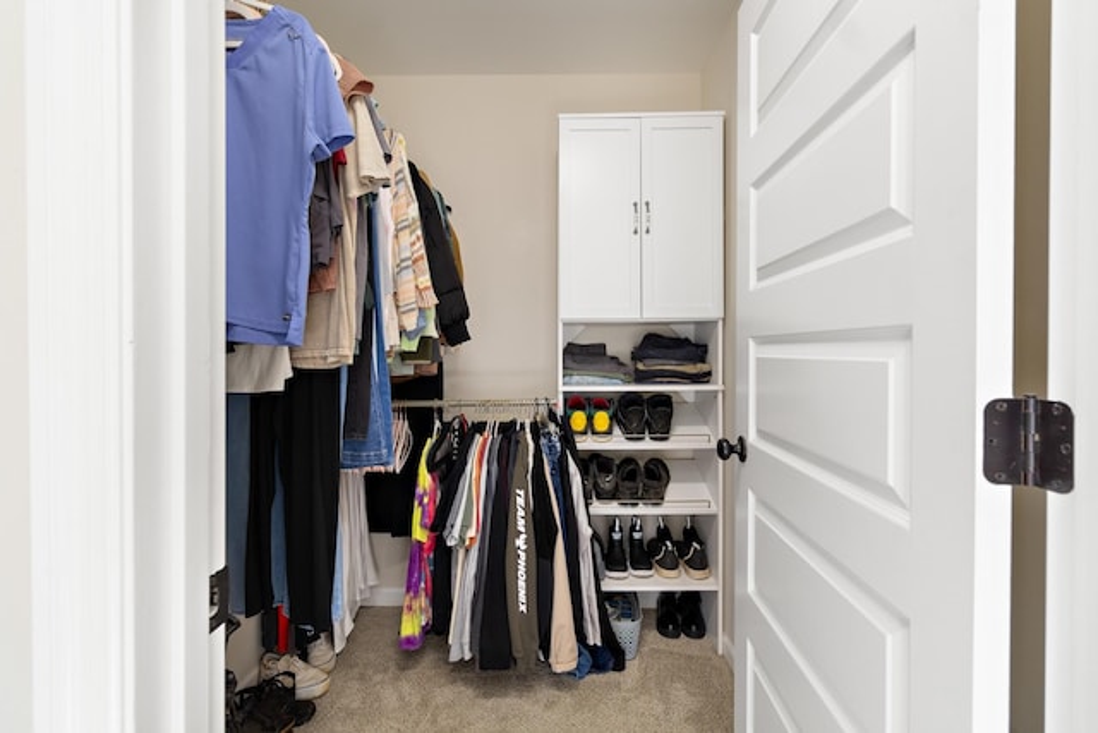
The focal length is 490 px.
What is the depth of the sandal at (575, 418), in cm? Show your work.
Edge pixels: (577, 394), (577, 436)
Physical size parallel to the image plane ≈ 17.8 cm
Size in pixels = 436 - 394 = 42 px
Distance = focal length × physical size / size in pixels = 490 × 17.8 / 42 = 207.7 cm
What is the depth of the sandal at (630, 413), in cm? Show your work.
Edge pixels: (630, 392), (631, 439)
Physical size parallel to the image plane ≈ 20.0 cm
Size in pixels = √((631 - 630)² + (439 - 392)²) = 47 px
Distance = focal length × physical size / size in pixels = 490 × 20.0 / 47 = 208.5 cm
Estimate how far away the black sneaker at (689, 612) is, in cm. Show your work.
Edge pixels: (688, 591), (694, 639)
Physical size parallel to the image plane ≈ 20.9 cm
Size in pixels = √((694 - 688)² + (639 - 591)²) = 48 px
Distance = focal length × physical size / size in pixels = 490 × 20.9 / 48 = 213.4 cm
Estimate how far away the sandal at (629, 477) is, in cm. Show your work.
Edge pixels: (629, 457), (629, 502)
Physical size parallel to the image plane ≈ 19.2 cm
Size in pixels = 502 - 457 = 45 px
Distance = focal length × physical size / size in pixels = 490 × 19.2 / 45 = 209.1 cm
